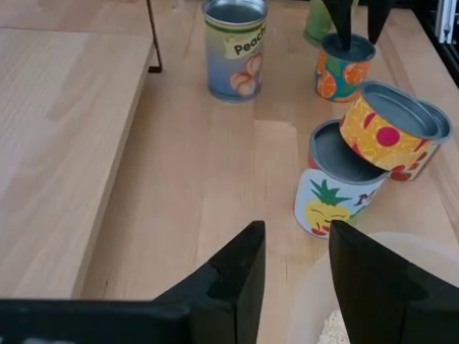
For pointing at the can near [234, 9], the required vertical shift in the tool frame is up.
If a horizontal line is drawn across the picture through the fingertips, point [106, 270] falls below it.
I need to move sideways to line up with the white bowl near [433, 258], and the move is 11.5 cm to the right.
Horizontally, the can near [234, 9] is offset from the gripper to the left.
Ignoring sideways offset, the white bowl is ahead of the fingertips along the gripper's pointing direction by 11.4 cm.
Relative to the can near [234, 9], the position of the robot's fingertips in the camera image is lower.
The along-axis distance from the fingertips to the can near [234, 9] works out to 28.6 cm.
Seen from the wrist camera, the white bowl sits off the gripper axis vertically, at 8.7 cm down.
